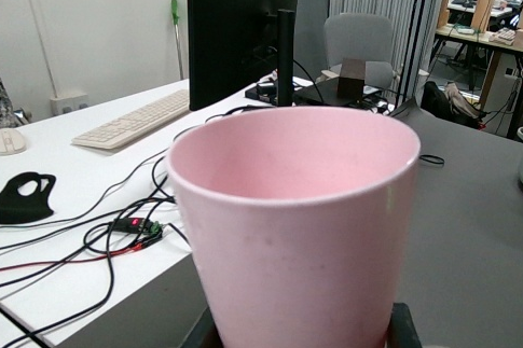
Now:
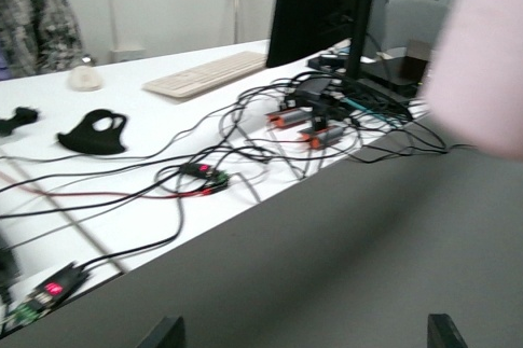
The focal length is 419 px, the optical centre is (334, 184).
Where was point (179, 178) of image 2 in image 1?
[109, 236]
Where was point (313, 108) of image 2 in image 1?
hidden
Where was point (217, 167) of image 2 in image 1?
[149, 218]
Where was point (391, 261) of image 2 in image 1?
hidden
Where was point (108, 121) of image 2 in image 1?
[33, 184]
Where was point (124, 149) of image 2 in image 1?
[51, 212]
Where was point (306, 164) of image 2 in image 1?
hidden
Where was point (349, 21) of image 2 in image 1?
[275, 51]
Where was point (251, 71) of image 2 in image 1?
[186, 111]
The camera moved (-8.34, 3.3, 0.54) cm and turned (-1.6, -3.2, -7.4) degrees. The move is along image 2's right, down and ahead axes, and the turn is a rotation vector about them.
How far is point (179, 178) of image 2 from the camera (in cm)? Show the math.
Same point in image 1: (109, 236)
Lens distortion: small
Corrected for the turn = (109, 236) rotated by (1.6, 3.2, 7.4) degrees = (135, 196)
Disparity in x = 135 - 179 = -44 px
Pixels from centre = 135 - 334 = -199 px
Depth = (focal length * move right - pixels from centre * move ahead) / disparity = (419 * (-8.34) - (-199) * 0.54) / (-44) = (-3494.46 - (-107.46)) / (-44) = -3387 / (-44) = 77.0 cm
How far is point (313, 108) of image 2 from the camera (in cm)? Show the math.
Same point in image 1: hidden, so can't triangulate
Depth ~ 102.8 cm
